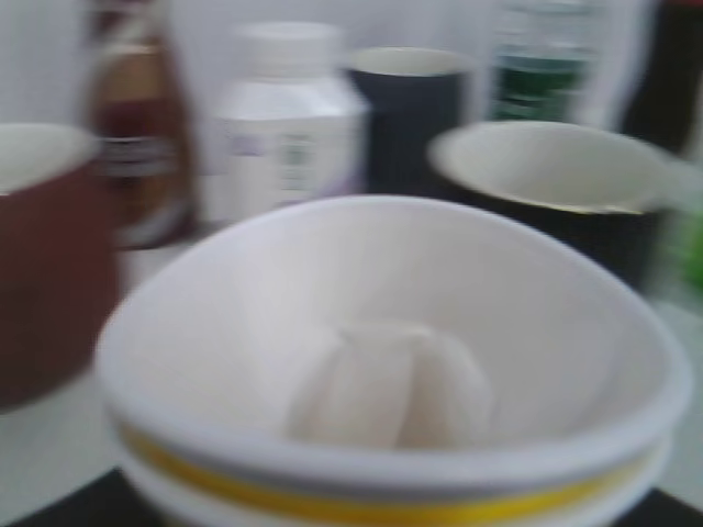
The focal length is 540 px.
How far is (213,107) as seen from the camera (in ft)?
1.22

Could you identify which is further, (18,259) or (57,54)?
(57,54)

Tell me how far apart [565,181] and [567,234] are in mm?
75

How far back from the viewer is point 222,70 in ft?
1.19

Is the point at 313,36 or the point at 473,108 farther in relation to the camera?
the point at 473,108

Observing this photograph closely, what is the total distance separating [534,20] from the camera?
1.082ft

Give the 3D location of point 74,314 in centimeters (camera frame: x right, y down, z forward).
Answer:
(-10.0, 2.5, 19.6)

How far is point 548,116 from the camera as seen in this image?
34.3 cm

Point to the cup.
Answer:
(383, 363)

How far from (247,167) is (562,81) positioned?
224mm

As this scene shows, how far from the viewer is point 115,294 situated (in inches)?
8.70

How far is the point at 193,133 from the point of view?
0.30m

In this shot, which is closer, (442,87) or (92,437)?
(92,437)

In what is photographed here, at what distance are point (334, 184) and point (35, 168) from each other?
118mm

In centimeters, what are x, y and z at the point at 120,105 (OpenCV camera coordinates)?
(-11.1, -6.7, 26.1)

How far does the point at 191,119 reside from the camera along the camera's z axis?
297 millimetres

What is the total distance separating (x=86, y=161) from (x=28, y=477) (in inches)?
4.33

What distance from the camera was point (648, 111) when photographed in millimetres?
385
